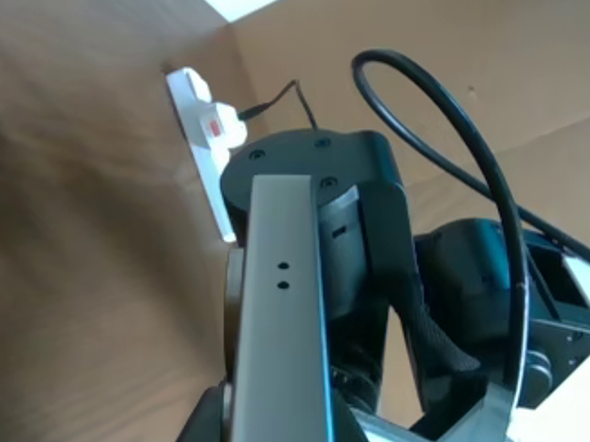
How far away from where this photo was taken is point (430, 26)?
3.230 ft

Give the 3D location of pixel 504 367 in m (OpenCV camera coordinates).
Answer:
(0.080, 0.056, 0.224)

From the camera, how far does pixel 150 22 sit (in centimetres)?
69.4

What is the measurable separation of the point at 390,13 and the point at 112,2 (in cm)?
54.5

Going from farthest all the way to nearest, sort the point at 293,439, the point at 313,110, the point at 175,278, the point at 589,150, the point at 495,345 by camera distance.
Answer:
the point at 313,110, the point at 589,150, the point at 175,278, the point at 495,345, the point at 293,439

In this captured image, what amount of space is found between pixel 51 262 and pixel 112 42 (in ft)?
0.954

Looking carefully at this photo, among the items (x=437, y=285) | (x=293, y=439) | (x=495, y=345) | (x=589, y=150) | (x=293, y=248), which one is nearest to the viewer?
(x=293, y=439)

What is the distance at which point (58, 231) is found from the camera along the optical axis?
1.258 feet

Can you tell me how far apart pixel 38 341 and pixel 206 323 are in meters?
0.233

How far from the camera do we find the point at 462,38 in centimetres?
97.3

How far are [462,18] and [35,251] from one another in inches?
32.98

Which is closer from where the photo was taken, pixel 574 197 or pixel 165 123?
pixel 165 123

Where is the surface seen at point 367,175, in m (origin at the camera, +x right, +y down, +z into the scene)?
(0.026, -0.016, 0.214)

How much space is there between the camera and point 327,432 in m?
0.074

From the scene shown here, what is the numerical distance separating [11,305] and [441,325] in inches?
8.99

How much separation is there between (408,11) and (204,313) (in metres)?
0.683

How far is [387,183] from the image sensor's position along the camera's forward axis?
21.4 centimetres

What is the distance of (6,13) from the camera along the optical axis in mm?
411

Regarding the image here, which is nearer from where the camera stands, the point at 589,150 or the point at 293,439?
the point at 293,439

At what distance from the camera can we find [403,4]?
99.6 centimetres

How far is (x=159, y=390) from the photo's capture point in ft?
1.418

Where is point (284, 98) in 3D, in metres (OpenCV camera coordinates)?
(-0.020, -0.219, 1.044)

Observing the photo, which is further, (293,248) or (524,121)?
(524,121)
